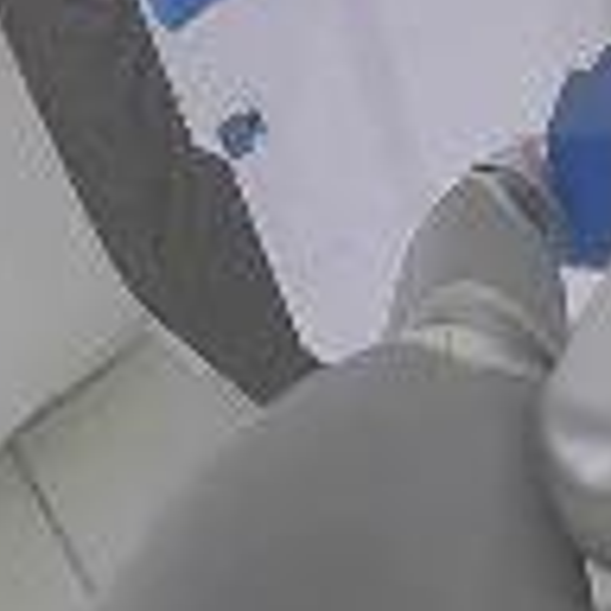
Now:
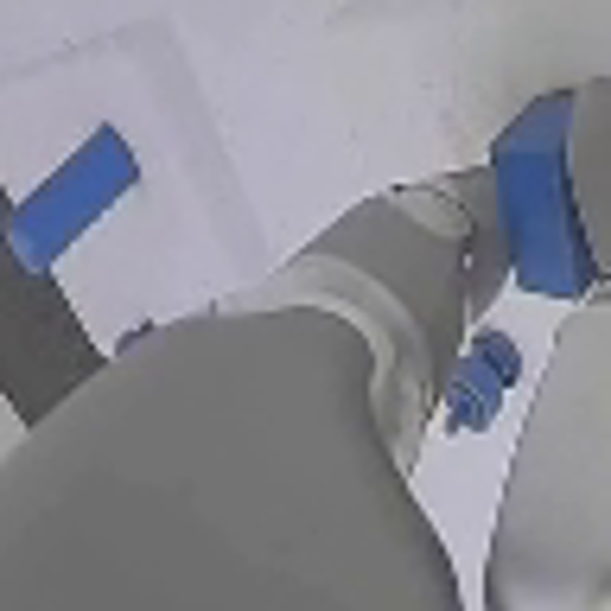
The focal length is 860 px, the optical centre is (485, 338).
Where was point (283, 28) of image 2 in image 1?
out of view
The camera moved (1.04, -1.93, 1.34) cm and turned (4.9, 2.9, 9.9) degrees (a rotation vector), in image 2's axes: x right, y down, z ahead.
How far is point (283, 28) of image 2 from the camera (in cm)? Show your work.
Match in image 1: out of view, so can't triangulate
Depth by eye ~ 16.7 cm
